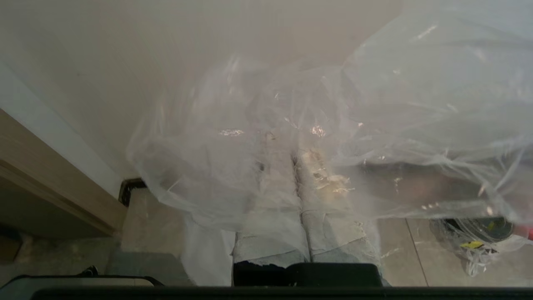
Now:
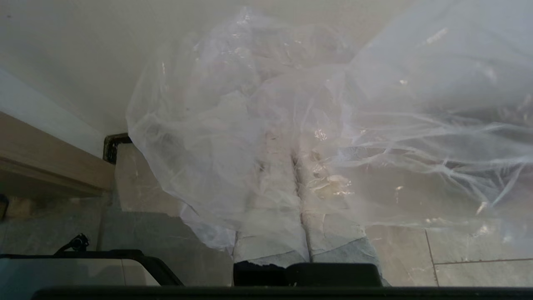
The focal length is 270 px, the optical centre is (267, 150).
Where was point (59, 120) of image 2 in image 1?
[89, 161]
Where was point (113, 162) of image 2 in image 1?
[126, 205]
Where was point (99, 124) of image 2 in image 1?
[120, 169]
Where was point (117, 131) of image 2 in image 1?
[133, 176]
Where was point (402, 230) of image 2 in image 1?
[398, 268]
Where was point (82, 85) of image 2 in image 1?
[116, 130]
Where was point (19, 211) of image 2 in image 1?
[30, 251]
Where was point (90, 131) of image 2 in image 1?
[111, 175]
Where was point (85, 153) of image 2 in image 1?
[105, 193]
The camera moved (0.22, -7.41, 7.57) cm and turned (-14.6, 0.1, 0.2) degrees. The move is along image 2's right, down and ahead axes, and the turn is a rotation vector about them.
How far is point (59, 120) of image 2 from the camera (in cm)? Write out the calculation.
Match in image 1: (89, 161)
Lens distortion: small
With the camera's turn undone = (89, 161) rotated by (14.6, -0.1, -0.2) degrees = (84, 92)
Parallax in y = 92 - 120 = -28 px
Pixels from centre = 92 - 150 = -58 px
Depth = (focal length * move down - pixels from centre * move ahead) / parallax = (270 * (-7.41) - (-58) * 7.57) / (-28) = (-2000.7 - (-439.06)) / (-28) = -1561.64 / (-28) = 55.8 cm
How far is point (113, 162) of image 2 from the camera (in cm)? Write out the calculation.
Match in image 1: (126, 205)
Lens distortion: small
With the camera's turn undone = (126, 205) rotated by (14.6, -0.1, -0.2) degrees = (128, 136)
Parallax in y = 136 - 162 = -26 px
Pixels from centre = 136 - 150 = -14 px
Depth = (focal length * move down - pixels from centre * move ahead) / parallax = (270 * (-7.41) - (-14) * 7.57) / (-26) = (-2000.7 - (-105.98)) / (-26) = -1894.72 / (-26) = 72.9 cm
